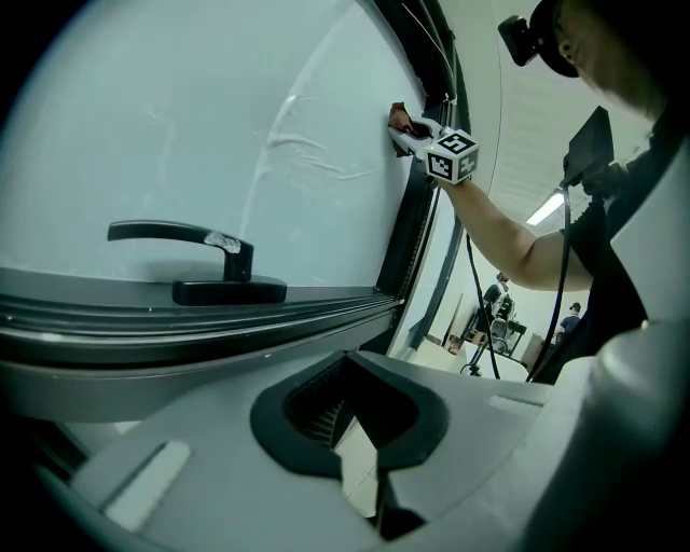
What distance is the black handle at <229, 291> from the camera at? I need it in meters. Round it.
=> ~0.13m.
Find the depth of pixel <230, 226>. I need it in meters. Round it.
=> ~0.16m.
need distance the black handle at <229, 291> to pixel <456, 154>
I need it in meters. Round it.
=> ~0.37m.
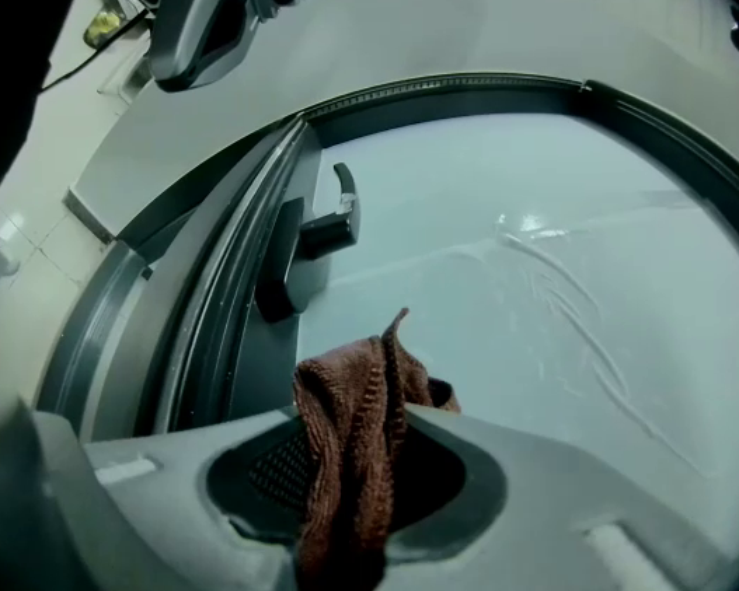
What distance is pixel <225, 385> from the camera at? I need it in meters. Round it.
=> ~0.08m.
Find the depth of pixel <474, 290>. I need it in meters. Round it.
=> ~0.14m.
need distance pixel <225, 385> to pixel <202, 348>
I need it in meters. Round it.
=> ~0.02m.
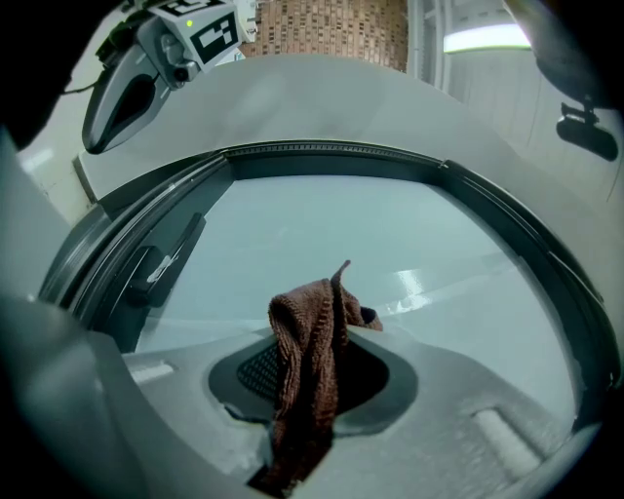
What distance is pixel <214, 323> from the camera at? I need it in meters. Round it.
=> ~0.12m.
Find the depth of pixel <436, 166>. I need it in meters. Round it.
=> ~0.42m.
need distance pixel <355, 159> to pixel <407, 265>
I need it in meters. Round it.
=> ~0.37m.
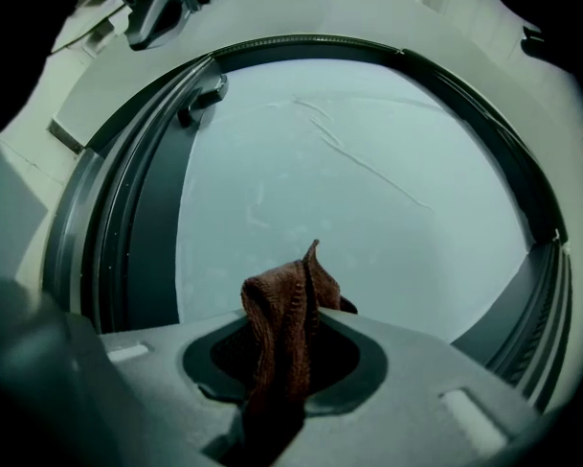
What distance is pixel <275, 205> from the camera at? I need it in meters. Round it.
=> ~0.14m.
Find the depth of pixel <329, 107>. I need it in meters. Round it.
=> ~0.19m.
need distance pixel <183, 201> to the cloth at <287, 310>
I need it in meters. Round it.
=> ~0.17m.
